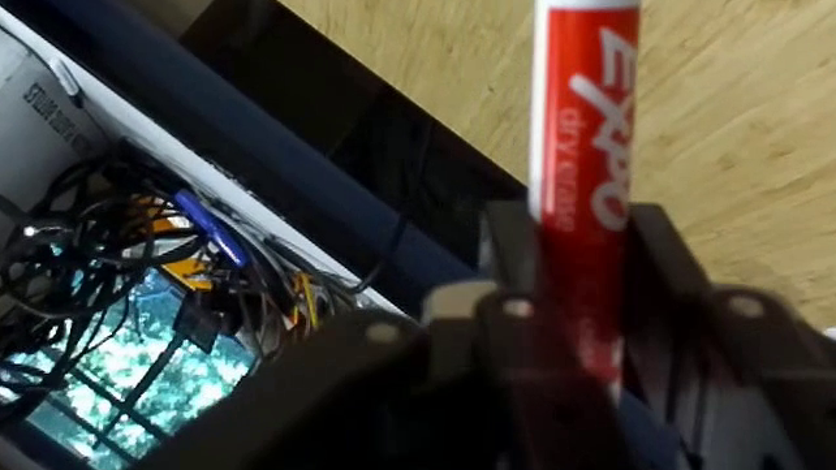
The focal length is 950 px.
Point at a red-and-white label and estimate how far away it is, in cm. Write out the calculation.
Position in the image: (591, 33)
Endpoints: (540, 191), (628, 195)
Size in the image = √((628 - 540)² + (195 - 191)²) = 88 px
Actual size ≈ 1.4 cm
Depth = focal length · actual size / size in the image = 950 · 1.4 / 88 = 15.1 cm
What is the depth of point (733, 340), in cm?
12.1
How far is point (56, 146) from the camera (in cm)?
105.5
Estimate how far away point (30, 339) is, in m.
1.082
